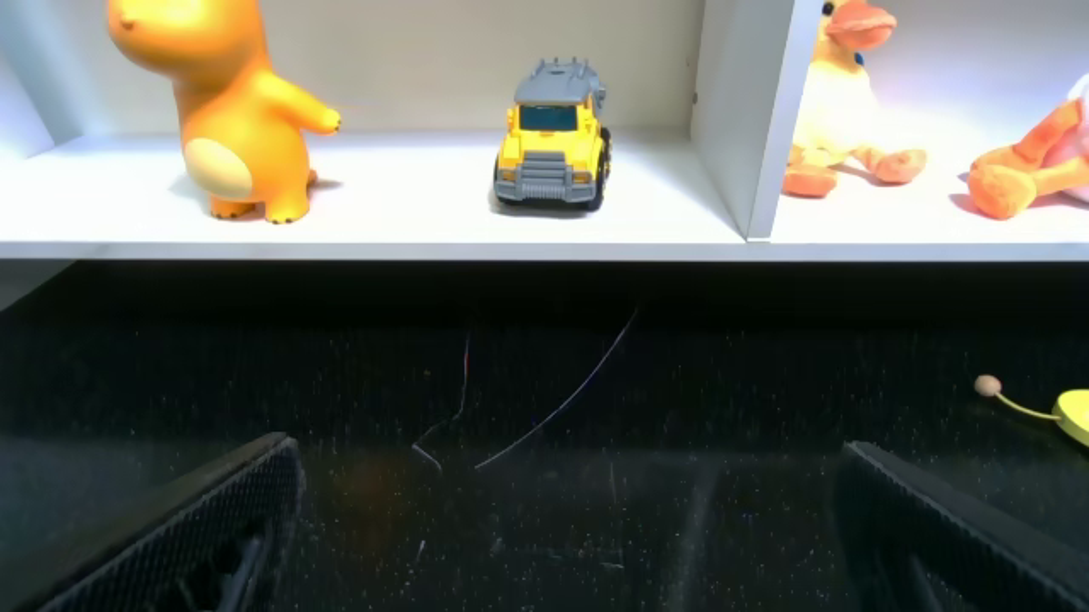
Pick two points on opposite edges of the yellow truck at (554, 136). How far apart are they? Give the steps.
True size ≈ 8.3 cm
Edge pixels: (549, 201), (561, 61)
Size in the image = √((561 - 549)² + (201 - 61)²) = 141 px
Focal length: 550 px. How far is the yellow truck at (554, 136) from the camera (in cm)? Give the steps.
Distance from the camera = focal length × true size / size in the image = 550 × 8.3 / 141 = 32.4 cm
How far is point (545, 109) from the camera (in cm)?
30.4
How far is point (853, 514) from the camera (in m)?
0.09
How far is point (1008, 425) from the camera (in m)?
0.31
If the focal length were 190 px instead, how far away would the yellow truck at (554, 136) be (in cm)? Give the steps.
Distance from the camera = focal length × true size / size in the image = 190 × 8.3 / 141 = 11.2 cm
